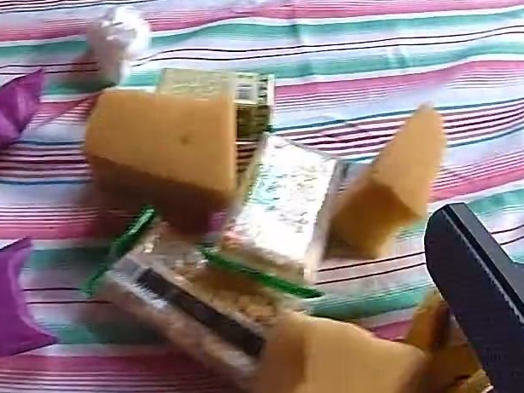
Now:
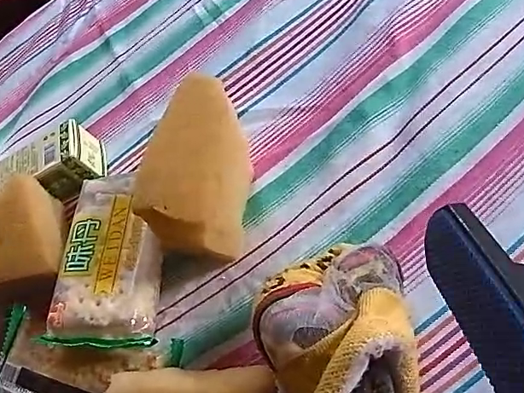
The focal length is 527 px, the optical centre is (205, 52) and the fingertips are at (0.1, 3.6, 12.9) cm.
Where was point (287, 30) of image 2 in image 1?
[459, 110]
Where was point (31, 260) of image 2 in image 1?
[211, 175]
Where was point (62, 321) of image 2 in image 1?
[236, 244]
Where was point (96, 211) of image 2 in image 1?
[280, 164]
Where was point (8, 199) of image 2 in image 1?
[215, 114]
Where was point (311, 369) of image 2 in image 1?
[468, 357]
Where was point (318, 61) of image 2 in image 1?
[478, 147]
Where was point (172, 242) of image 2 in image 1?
[347, 222]
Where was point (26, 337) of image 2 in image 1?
[159, 241]
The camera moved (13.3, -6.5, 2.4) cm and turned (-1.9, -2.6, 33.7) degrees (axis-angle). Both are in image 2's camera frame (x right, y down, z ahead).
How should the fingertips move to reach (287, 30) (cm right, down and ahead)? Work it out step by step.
Match in image 1: (459, 110)
Lens distortion: too large to triangulate
Depth ≈ 30.2 cm
Right of the camera = (x - centre x) · depth / focal length = (287 - 205) · 30.2 / 527 = 4.7 cm
Down from the camera = (y - centre y) · depth / focal length = (30 - 52) · 30.2 / 527 = -1.3 cm
Offset = (right, down, depth) - fingertips = (4.7, -1.3, 30.2) - (0.1, 3.6, 12.9) = (4.6, -4.9, 17.3) cm
Between the fingers? no
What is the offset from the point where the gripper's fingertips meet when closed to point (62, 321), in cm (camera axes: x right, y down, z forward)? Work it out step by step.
Match in image 1: (236, 244)
Lens distortion: too large to triangulate
Depth ≈ 20.8 cm
Right of the camera ≈ -6.4 cm
Down from the camera ≈ 12.1 cm
Offset = (right, down, depth) - fingertips = (-6.4, 12.1, 20.8) - (0.1, 3.6, 12.9) = (-6.5, 8.5, 7.9) cm
Between the fingers? no
